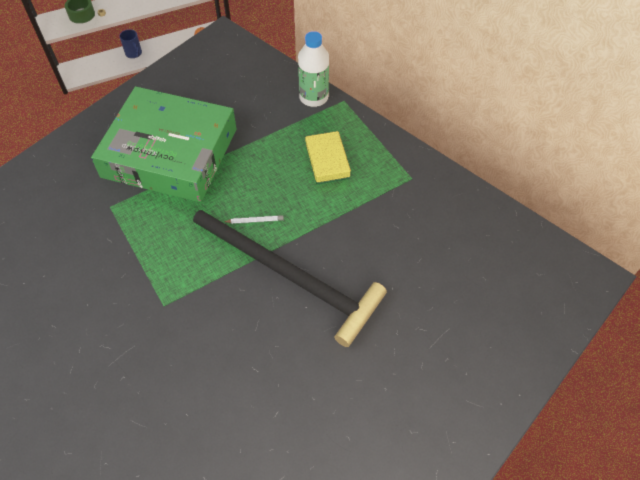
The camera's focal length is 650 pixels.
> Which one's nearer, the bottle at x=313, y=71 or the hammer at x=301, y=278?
the hammer
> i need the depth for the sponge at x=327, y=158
115.2 centimetres
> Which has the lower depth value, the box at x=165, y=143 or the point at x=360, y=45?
the box at x=165, y=143
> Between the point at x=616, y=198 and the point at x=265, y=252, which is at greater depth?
the point at x=616, y=198
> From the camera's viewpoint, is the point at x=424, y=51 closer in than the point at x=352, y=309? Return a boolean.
false
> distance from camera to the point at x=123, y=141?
112.9 centimetres
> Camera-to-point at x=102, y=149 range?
111.9 centimetres
